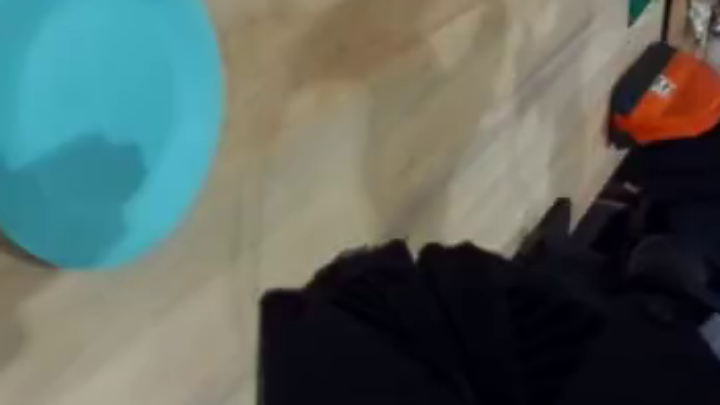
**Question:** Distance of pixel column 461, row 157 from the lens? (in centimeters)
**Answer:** Estimated at 55.1 centimeters.

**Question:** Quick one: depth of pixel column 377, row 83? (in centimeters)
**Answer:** I'd estimate 42.3 centimeters.

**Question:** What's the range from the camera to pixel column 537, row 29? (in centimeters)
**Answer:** It's about 64.1 centimeters away.

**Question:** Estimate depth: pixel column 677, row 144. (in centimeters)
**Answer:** Around 178.8 centimeters.

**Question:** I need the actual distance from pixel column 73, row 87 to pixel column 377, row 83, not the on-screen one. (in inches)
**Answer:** Around 8.4 inches, point to point.

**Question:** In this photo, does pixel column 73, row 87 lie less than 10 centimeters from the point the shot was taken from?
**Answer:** no

